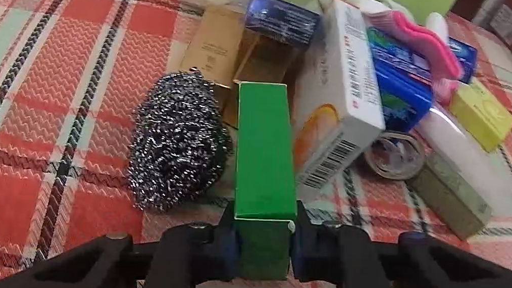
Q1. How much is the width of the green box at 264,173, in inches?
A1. Looks like 0.7 inches.

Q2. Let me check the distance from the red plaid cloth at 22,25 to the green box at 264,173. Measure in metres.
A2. It's about 0.200 metres.

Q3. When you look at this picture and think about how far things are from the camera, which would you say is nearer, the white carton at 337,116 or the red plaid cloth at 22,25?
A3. Pretty sure it's the white carton.

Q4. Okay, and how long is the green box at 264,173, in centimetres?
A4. close to 7.7 centimetres

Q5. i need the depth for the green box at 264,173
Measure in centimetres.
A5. It's roughly 12.0 centimetres from the lens.

